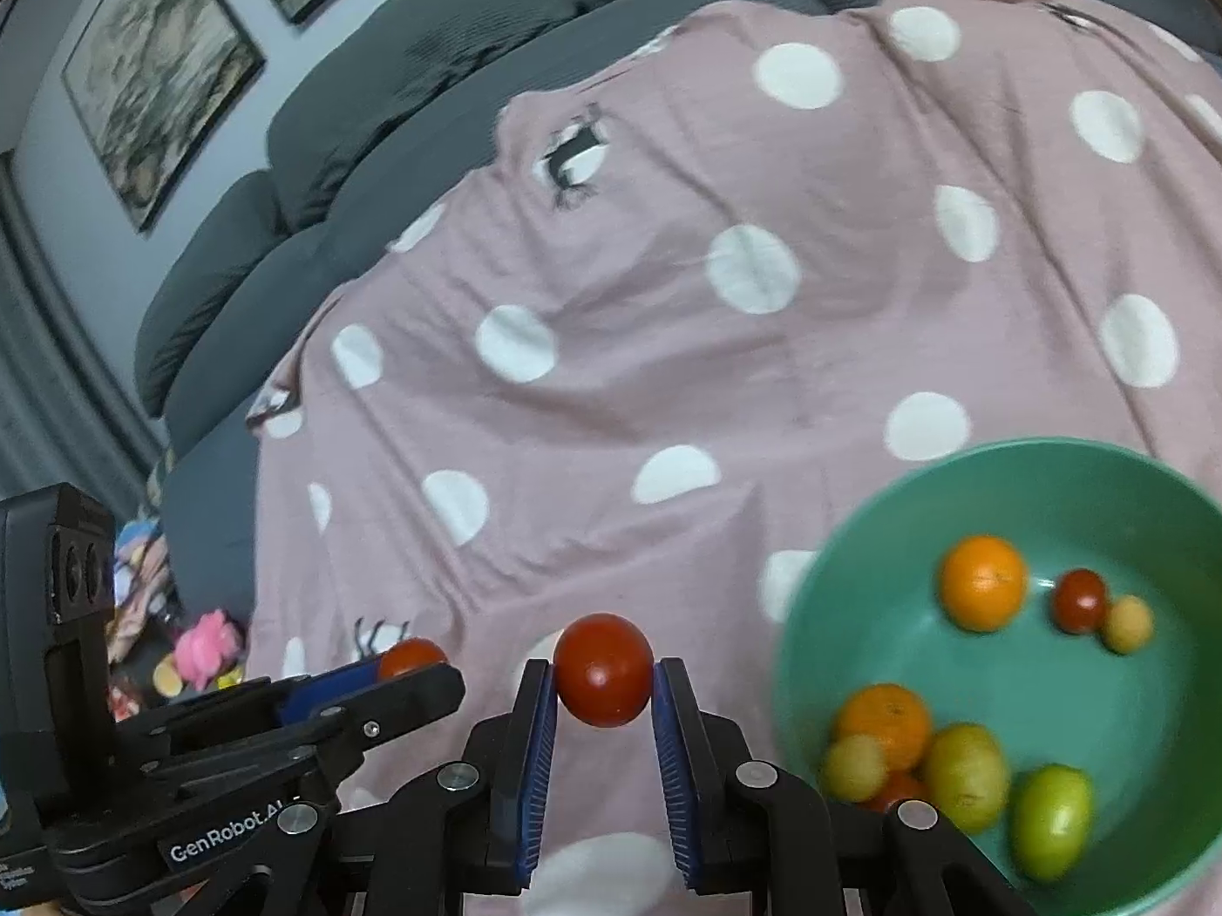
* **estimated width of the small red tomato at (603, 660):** 2.2 cm
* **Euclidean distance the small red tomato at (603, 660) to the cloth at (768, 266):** 35.1 cm
